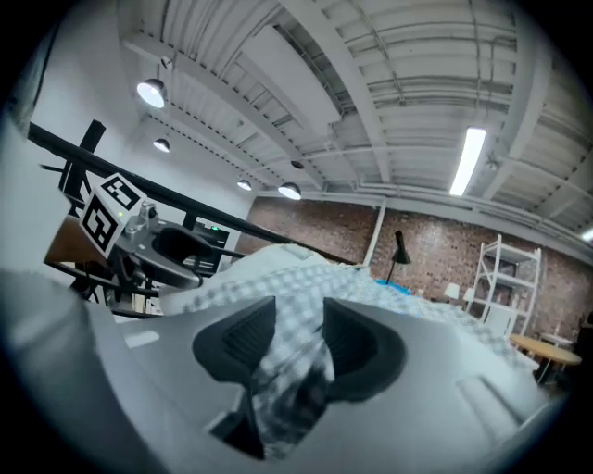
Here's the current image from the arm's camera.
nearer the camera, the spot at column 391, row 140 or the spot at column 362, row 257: the spot at column 391, row 140
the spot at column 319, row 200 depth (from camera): 4.1 meters
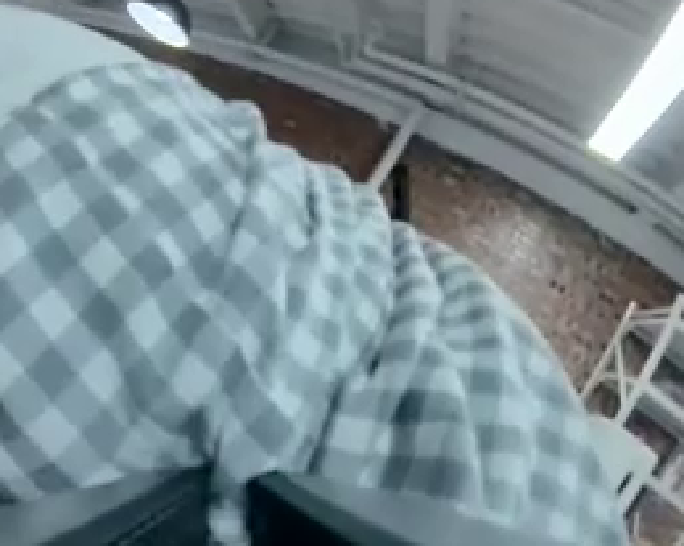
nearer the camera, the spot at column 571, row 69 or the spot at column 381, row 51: the spot at column 571, row 69
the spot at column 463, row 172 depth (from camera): 3.2 meters
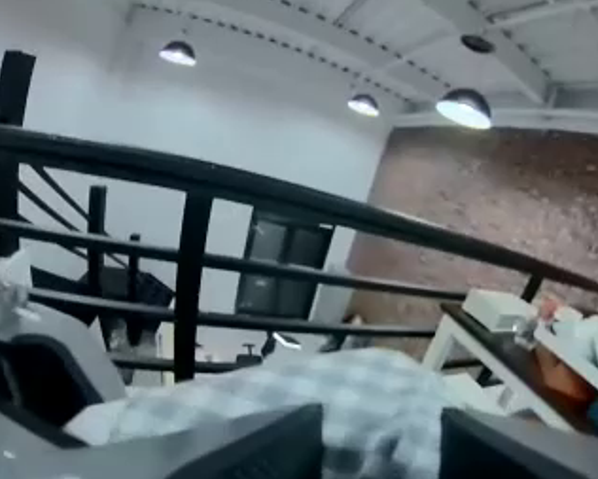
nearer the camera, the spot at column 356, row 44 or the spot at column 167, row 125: the spot at column 356, row 44
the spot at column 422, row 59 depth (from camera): 3.6 meters
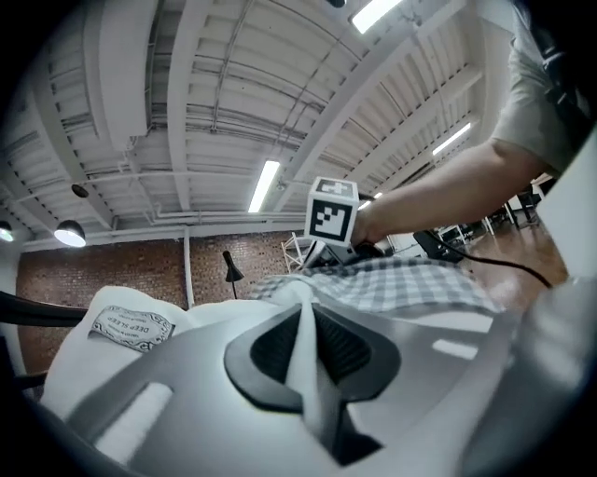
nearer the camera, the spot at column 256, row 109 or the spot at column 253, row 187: the spot at column 256, row 109
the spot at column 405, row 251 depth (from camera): 4.7 meters
